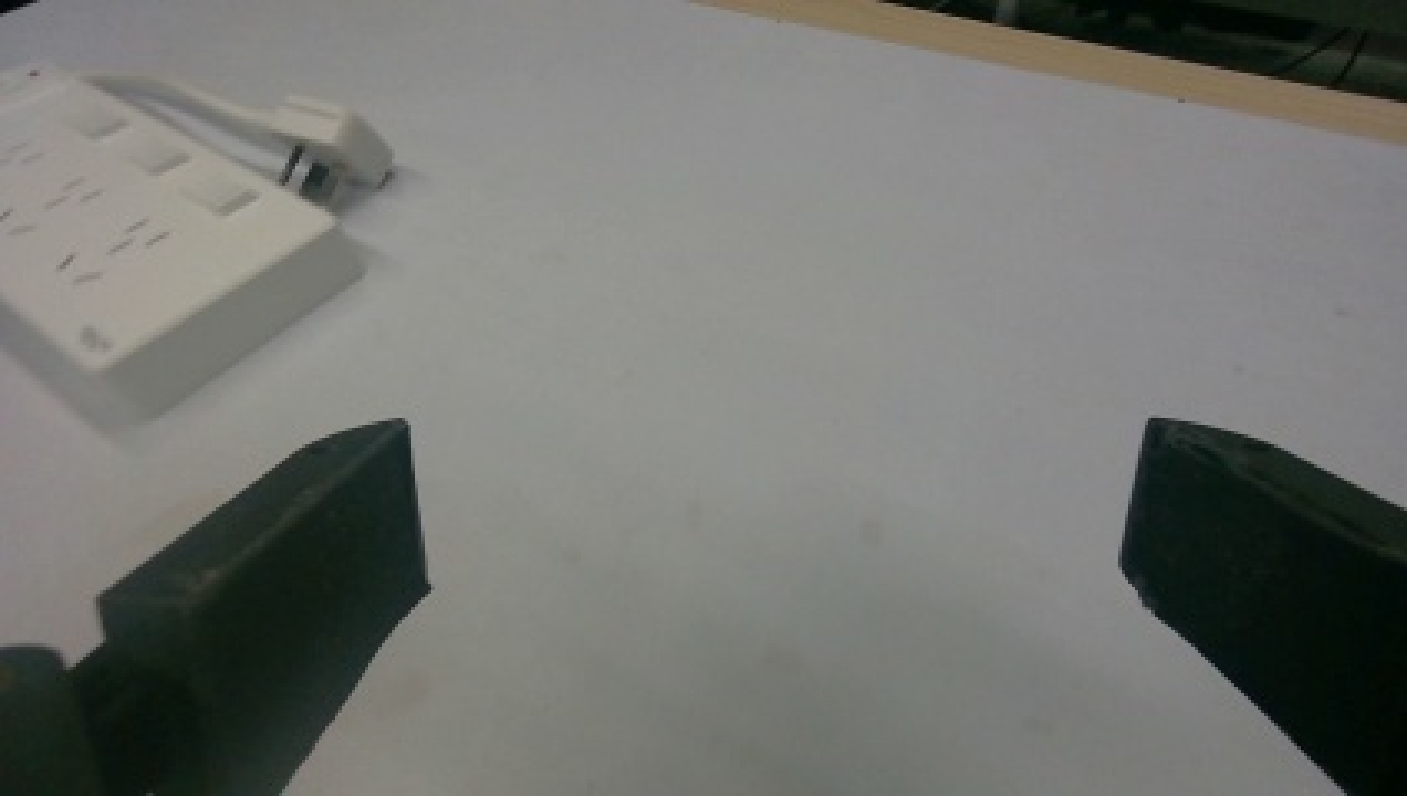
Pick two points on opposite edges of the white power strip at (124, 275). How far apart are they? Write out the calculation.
Real size ≈ 10.3 cm
Endpoints: (63, 389), (196, 144)
Size in the image = √((196 − 63)² + (389 − 144)²) = 279 px
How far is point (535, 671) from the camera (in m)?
0.170
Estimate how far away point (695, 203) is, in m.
0.293
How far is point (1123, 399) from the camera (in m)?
0.219
